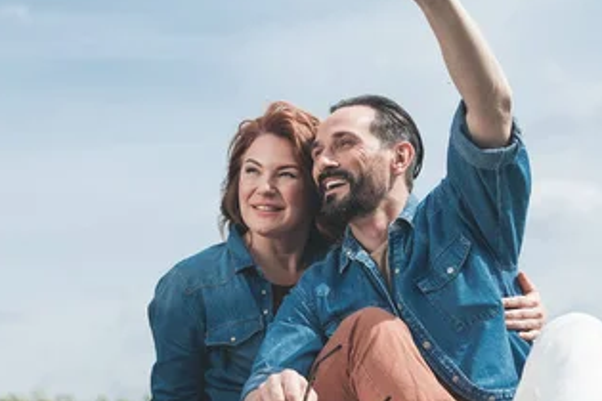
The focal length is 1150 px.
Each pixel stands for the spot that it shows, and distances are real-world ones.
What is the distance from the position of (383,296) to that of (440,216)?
0.38 meters

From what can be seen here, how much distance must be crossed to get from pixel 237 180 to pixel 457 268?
1570 millimetres

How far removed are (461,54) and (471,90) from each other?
132mm

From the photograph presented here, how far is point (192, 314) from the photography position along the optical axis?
17.6 ft

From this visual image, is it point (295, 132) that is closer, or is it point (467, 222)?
point (467, 222)

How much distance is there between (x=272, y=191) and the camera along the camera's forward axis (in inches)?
200

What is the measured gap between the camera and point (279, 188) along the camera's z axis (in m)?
5.10

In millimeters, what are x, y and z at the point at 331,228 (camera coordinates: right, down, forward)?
(127, 116, 4831)

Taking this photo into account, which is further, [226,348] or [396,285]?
[226,348]

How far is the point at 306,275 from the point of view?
455 centimetres

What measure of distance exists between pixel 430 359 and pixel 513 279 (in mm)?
581

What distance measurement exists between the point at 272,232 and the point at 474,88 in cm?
137

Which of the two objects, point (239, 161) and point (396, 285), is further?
point (239, 161)

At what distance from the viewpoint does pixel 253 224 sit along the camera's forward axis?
512cm

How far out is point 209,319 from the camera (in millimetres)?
5339

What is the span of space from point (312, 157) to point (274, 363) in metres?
1.18

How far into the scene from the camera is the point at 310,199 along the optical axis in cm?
517

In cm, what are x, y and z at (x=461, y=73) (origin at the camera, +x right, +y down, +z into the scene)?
(56, -44, 410)

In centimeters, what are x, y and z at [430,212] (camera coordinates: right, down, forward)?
(50, 5, 449)

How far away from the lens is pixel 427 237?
443cm

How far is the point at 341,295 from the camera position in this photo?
174 inches
